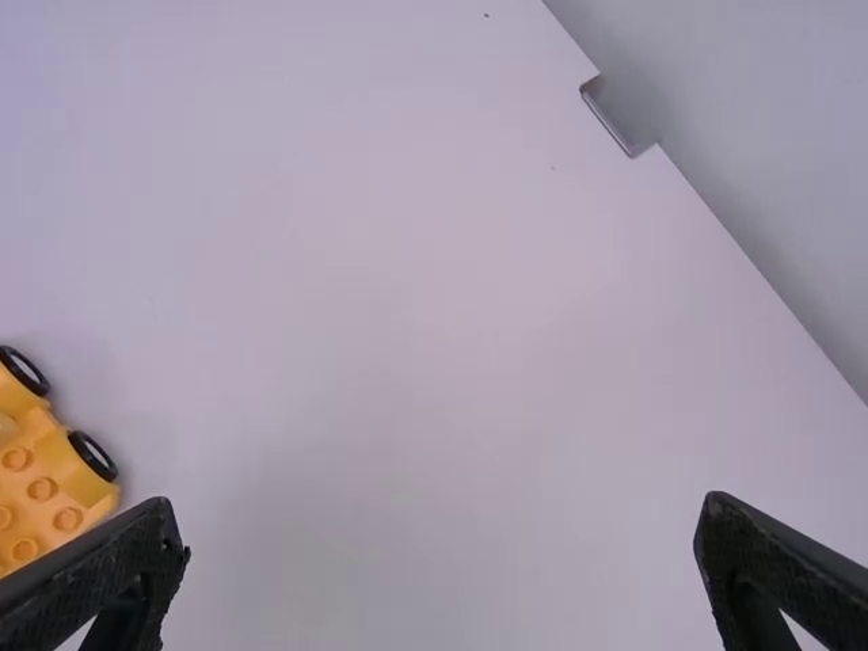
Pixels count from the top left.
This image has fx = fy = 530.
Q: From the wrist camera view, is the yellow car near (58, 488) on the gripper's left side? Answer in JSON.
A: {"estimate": true}
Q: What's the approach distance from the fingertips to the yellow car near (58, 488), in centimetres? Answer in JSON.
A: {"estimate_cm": 9.2}
